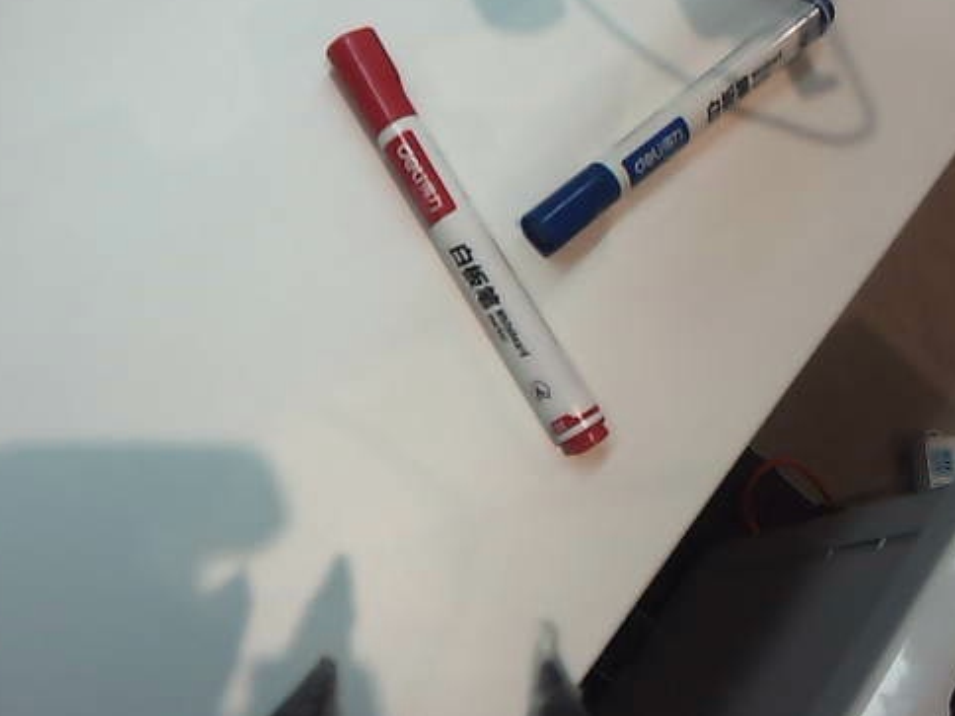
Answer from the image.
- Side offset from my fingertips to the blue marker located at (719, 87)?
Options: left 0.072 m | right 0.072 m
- right 0.072 m
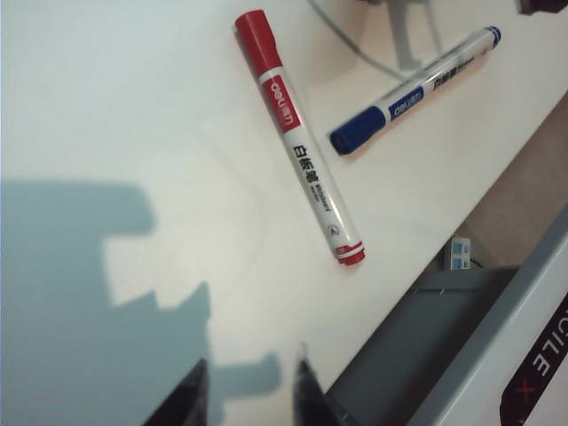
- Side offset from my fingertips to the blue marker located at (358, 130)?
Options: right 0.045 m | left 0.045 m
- right 0.045 m
